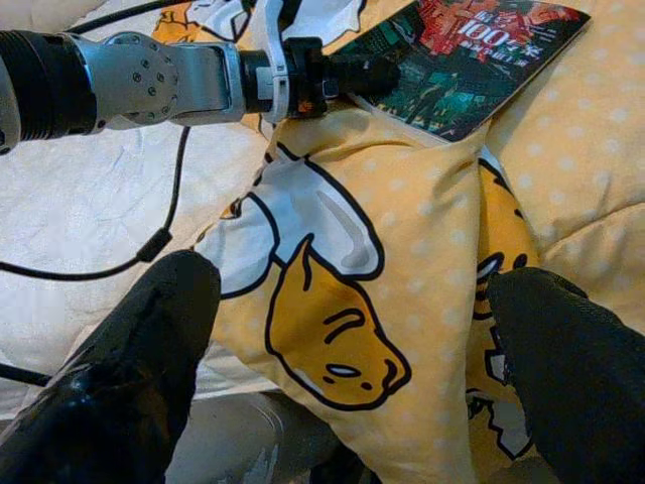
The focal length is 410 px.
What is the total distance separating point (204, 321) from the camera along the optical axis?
0.291ft

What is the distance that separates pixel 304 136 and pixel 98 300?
305 millimetres

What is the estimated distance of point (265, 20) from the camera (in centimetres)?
31.1

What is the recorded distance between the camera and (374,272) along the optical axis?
30.4 centimetres

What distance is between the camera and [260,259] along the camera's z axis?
0.36 m

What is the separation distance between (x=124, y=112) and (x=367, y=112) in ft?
0.63

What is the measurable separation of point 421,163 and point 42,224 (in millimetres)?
539

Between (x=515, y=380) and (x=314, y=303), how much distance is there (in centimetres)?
25.3

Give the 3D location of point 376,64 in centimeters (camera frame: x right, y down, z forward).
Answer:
(4.6, -15.1, 35.0)

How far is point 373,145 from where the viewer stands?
0.32m

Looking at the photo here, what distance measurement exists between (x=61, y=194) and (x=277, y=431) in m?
0.46

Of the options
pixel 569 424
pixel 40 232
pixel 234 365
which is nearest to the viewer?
pixel 569 424

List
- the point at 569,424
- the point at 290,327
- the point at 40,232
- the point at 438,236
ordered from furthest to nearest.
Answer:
1. the point at 40,232
2. the point at 290,327
3. the point at 438,236
4. the point at 569,424

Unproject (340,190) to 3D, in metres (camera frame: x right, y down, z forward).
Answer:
(0.014, -0.040, 0.327)

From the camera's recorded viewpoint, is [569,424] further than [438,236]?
No

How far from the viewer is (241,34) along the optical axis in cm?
51.7

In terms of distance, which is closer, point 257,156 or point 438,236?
point 438,236

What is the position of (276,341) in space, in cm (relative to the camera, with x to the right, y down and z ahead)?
(-4.1, 9.0, 36.2)

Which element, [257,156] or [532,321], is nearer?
[532,321]

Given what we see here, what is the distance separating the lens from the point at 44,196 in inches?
23.94

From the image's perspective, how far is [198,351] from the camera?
3.28 inches

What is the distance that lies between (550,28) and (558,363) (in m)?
0.37

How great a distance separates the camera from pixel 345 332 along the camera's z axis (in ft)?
1.09
